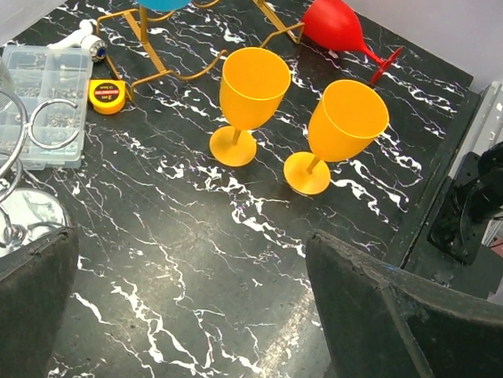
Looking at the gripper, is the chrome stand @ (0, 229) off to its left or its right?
left

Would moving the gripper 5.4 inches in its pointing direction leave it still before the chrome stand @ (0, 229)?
yes

